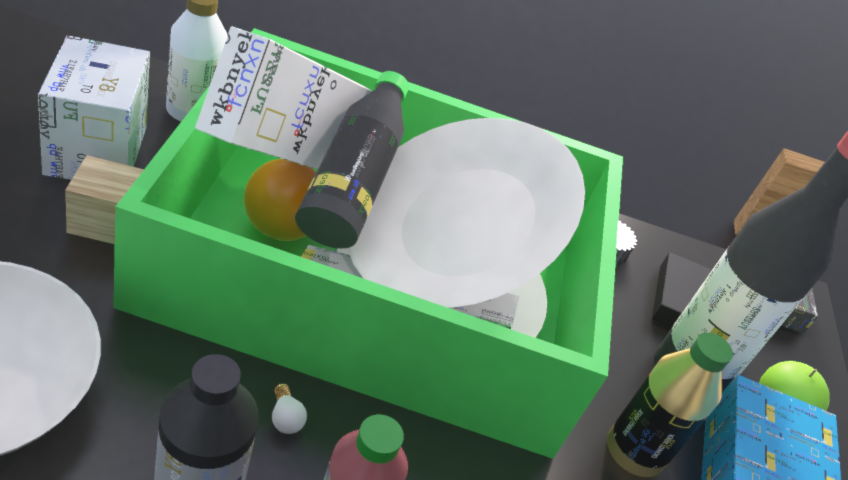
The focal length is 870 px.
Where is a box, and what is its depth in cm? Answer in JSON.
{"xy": [92, 105], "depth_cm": 77.9}
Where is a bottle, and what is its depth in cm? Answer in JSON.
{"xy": [193, 55], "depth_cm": 88.3}
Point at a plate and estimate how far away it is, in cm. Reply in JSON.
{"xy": [471, 212], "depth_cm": 77.6}
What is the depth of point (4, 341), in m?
0.689
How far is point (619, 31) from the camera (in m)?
3.384
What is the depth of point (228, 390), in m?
0.539
